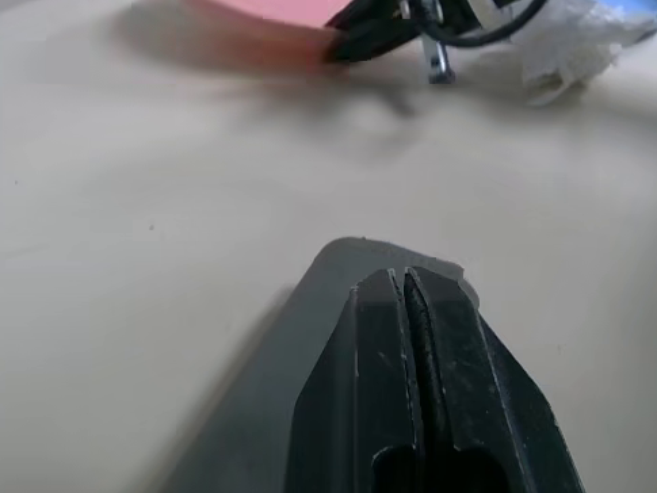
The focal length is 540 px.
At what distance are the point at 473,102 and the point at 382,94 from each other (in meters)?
0.054

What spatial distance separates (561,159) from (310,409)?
0.246 m

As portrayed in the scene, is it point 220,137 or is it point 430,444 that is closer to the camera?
point 430,444

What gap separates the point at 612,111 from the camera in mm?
303

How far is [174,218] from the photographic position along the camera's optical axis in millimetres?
239

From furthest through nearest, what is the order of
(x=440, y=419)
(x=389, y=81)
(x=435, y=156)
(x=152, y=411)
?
(x=389, y=81) → (x=435, y=156) → (x=152, y=411) → (x=440, y=419)

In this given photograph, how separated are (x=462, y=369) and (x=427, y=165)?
8.35 inches

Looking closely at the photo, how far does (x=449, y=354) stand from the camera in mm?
67

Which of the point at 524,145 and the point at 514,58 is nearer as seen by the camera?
the point at 524,145

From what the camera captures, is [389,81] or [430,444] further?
[389,81]

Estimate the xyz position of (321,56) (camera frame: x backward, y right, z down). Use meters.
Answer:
(-0.340, -0.004, -0.121)

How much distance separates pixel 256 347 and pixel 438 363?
0.423 ft

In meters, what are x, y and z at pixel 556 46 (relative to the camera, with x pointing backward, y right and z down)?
(-0.302, 0.131, -0.116)

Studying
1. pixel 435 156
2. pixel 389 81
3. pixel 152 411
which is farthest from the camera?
pixel 389 81

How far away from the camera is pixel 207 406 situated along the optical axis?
172mm

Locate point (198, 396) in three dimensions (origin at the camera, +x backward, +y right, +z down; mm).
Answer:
(-175, -42, 48)

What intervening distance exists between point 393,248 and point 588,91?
19.5cm

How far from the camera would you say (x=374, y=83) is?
1.082 feet

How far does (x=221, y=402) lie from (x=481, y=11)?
0.739 ft

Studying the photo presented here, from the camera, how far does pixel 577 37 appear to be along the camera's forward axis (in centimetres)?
29.6

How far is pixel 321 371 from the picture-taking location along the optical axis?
0.229ft

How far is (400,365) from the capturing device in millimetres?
66

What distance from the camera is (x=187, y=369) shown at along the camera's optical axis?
0.182 meters
